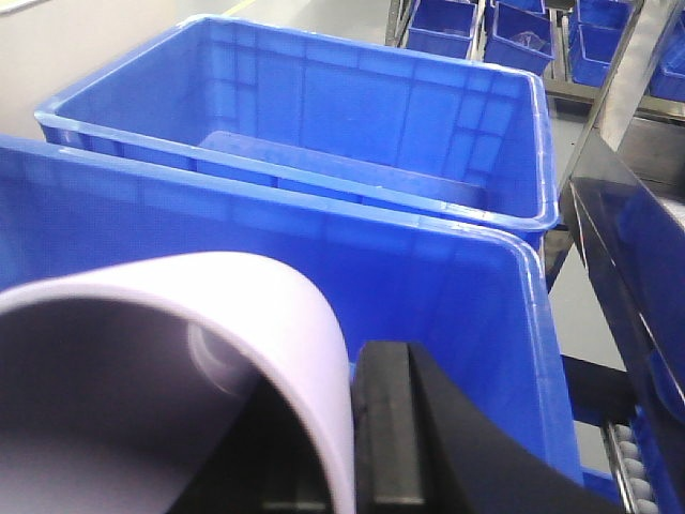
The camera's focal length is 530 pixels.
Compute the depth of point (17, 115) in camera coordinates.
(A) 0.48 m (B) 0.96 m
A
Give an estimate of the distance between point (184, 125) and point (263, 409).
(A) 0.63 m (B) 0.18 m (C) 0.34 m
A
Work out which of point (184, 209) and point (78, 43) is closer to the camera.
(A) point (78, 43) (B) point (184, 209)
B
